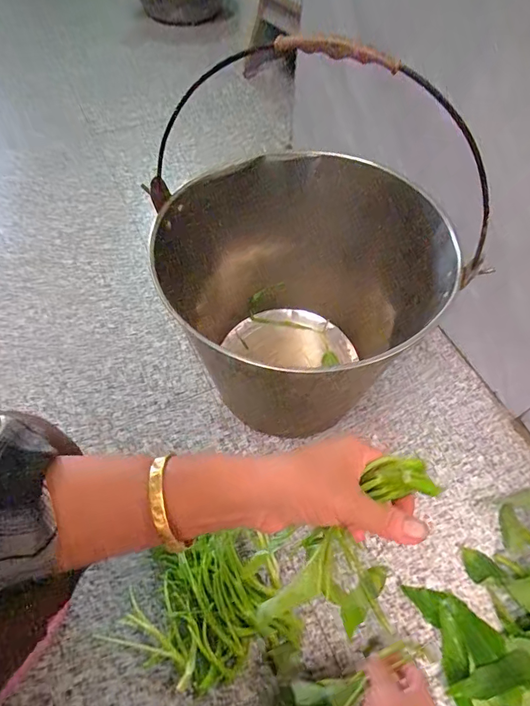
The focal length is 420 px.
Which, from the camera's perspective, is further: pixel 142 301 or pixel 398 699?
pixel 142 301

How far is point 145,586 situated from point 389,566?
31.4 cm

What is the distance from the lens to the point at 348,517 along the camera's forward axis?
265 mm

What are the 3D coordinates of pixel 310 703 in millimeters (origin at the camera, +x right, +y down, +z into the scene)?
(44, 345, 414)

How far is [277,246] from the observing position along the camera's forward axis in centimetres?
67.2

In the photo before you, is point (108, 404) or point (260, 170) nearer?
point (260, 170)

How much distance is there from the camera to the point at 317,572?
0.313 m

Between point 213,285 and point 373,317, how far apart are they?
0.295 meters

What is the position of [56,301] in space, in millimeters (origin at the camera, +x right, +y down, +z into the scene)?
(-384, -95, 775)

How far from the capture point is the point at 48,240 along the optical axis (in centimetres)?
86.6

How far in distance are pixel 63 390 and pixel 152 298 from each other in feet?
0.741

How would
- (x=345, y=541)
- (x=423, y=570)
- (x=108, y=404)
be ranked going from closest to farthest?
1. (x=345, y=541)
2. (x=423, y=570)
3. (x=108, y=404)

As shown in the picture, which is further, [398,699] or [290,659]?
[290,659]

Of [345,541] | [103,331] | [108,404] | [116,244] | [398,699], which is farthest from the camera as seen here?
[116,244]

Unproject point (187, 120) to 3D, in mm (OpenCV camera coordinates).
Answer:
(-187, -563, 1020)

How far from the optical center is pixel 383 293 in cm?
72.7

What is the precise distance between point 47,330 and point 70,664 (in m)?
0.498

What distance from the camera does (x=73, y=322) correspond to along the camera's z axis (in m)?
0.755

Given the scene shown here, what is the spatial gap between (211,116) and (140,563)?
39.85 inches

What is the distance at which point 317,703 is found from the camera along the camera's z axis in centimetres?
41.2

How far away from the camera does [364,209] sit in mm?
628

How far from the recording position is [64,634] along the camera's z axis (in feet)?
1.642

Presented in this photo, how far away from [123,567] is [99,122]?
106.8cm
